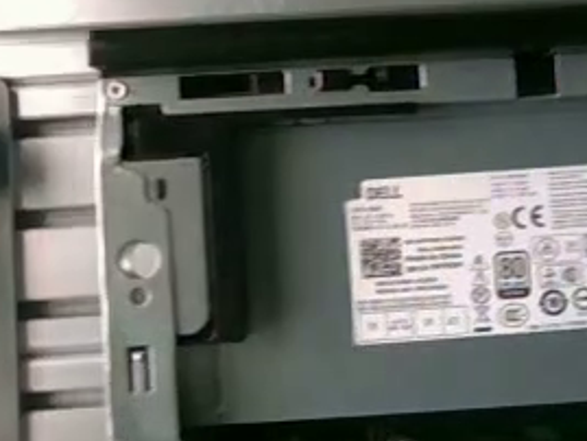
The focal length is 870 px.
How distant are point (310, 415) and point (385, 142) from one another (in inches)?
2.88

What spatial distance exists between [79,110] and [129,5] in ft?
0.168

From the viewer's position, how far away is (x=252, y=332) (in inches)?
8.91

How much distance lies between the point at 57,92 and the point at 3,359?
11.7cm

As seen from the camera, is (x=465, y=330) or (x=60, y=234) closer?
(x=465, y=330)

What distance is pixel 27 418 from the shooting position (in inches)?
15.18

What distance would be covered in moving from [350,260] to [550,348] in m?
0.057

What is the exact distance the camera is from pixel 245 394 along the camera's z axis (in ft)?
0.746

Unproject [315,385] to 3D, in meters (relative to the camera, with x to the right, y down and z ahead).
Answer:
(0.006, 0.042, 0.227)

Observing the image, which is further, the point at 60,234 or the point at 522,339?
the point at 60,234

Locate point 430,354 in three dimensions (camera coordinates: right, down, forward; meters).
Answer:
(0.036, 0.035, 0.227)

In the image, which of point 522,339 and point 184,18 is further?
point 184,18

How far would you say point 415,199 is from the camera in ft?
0.739

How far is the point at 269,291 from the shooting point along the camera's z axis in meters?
0.226

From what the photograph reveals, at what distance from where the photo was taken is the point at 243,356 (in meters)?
0.227

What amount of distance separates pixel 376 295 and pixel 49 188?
0.204 m

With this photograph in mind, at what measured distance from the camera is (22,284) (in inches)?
15.07

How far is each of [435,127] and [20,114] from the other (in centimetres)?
22.3

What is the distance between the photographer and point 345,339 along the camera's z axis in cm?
22.7

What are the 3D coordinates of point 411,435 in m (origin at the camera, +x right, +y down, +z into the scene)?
(0.050, 0.090, 0.369)

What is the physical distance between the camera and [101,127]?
214 millimetres
